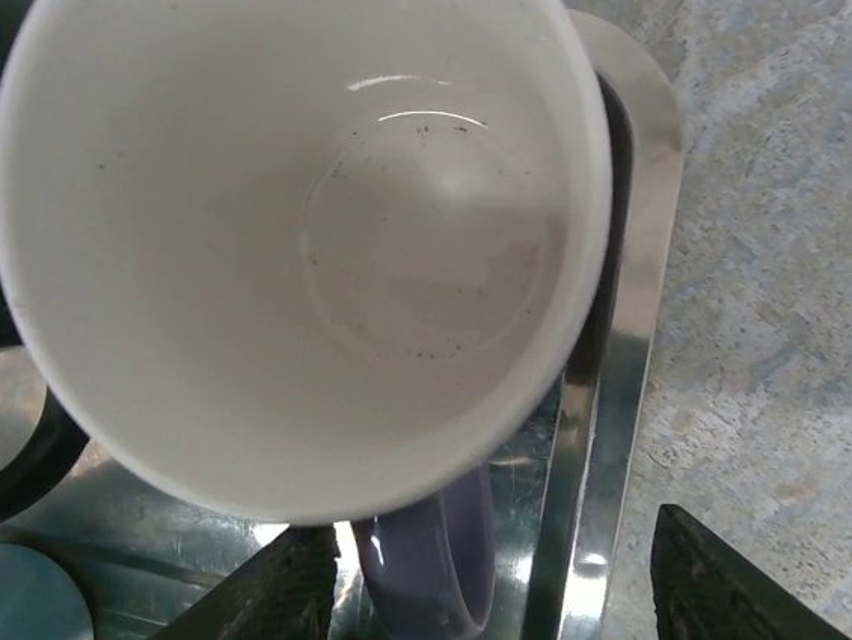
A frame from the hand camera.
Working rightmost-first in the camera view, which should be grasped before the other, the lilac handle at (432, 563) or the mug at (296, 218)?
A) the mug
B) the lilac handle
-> B) the lilac handle
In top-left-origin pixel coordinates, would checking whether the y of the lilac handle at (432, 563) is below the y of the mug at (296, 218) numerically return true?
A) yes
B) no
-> B) no
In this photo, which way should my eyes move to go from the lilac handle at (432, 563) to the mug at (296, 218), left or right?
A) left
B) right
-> A) left
